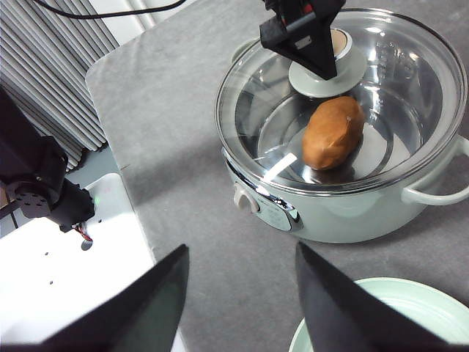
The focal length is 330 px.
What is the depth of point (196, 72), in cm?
62.7
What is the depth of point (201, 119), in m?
0.561
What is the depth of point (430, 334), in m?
0.070
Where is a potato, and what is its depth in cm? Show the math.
Position in the image: (333, 132)
Endpoints: (308, 165), (357, 101)
Size in the image = sqrt((357 - 308)^2 + (165 - 101)^2) = 81 px
True size ≈ 9.0 cm
Distance from the camera = focal length * true size / size in the image = 330 * 9.0 / 81 = 36.7 cm
